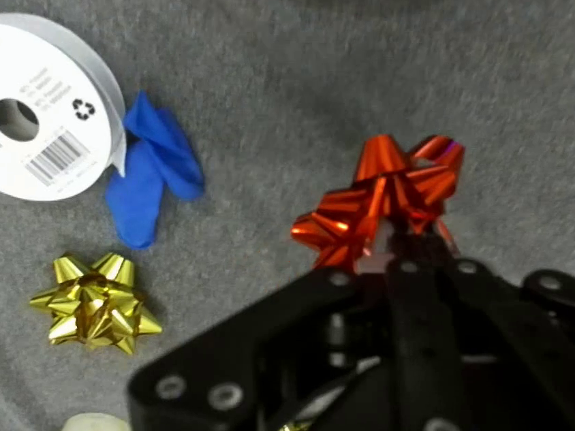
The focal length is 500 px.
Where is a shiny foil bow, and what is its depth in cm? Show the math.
Pixel: (94, 304)
Endpoints: (68, 254), (108, 344)
Size in pixels = √((108 − 68)² + (344 − 254)²) = 98 px
Real size ≈ 5.6 cm
Distance from the camera = focal length × real size / size in pixels = 500 × 5.6 / 98 = 28.6 cm
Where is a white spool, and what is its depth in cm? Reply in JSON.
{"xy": [6, 62], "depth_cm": 20.2}
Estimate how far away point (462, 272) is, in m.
0.126
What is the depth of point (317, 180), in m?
0.247
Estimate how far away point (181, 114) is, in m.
0.231
